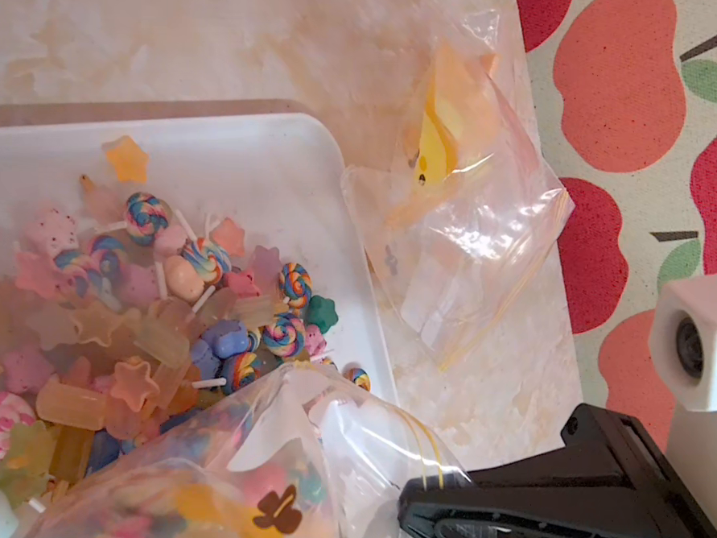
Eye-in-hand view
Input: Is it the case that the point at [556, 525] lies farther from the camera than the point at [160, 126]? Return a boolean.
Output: false
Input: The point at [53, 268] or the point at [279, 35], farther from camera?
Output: the point at [279, 35]
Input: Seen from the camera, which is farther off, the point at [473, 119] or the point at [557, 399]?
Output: the point at [557, 399]
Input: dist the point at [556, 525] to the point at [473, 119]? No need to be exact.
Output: roughly 24 centimetres
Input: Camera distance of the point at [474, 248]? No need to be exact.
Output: roughly 40 centimetres
